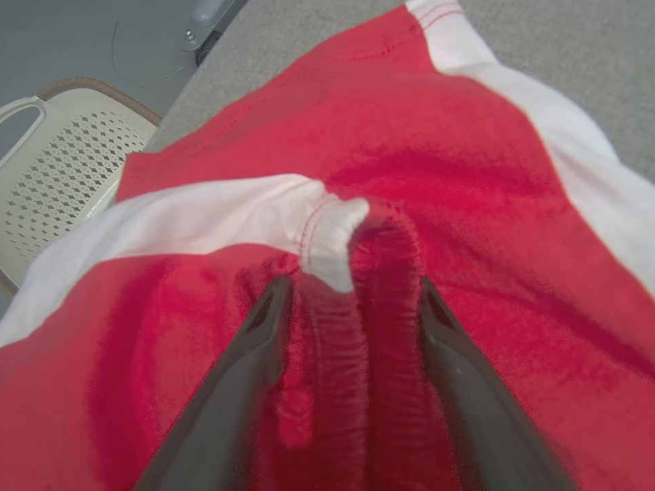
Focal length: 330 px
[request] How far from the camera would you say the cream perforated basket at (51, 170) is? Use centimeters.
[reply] Roughly 48.2 centimeters from the viewpoint.
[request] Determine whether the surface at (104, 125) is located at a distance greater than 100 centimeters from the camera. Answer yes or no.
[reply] No.
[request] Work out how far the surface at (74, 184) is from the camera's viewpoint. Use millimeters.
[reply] Around 513 millimeters.
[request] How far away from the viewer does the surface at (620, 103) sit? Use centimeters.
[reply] Estimated at 11.7 centimeters.
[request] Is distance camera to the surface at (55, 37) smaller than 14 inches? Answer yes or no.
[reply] No.
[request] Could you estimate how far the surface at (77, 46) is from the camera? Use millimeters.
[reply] It's roughly 675 millimeters from the lens.
